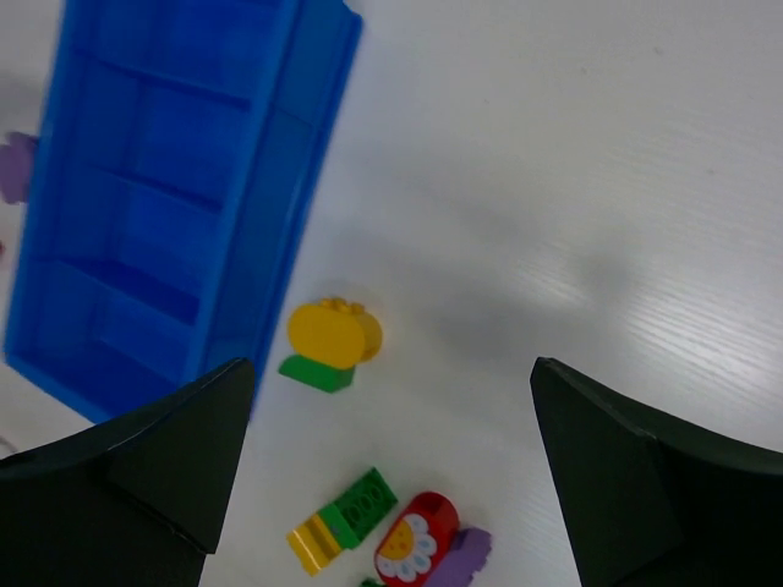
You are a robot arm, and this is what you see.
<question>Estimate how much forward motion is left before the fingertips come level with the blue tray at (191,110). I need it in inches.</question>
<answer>12.1 inches.</answer>
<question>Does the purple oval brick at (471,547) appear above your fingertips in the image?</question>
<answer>No.</answer>
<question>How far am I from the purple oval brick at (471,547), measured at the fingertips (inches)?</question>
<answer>8.8 inches.</answer>
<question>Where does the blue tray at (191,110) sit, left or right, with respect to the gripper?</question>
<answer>Left.</answer>
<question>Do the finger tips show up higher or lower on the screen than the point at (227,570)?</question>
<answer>Higher.</answer>
